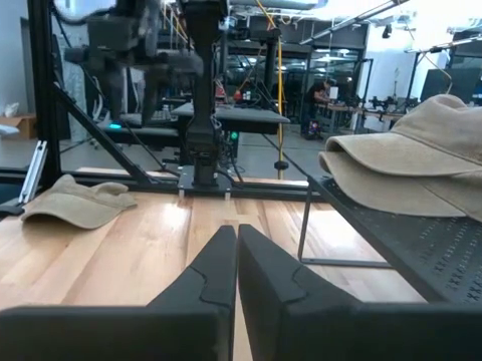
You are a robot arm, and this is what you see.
How far is the hat at (449, 139) from the end of the gripper fingers? (in meters) Round it. Just the number.
=> 0.32
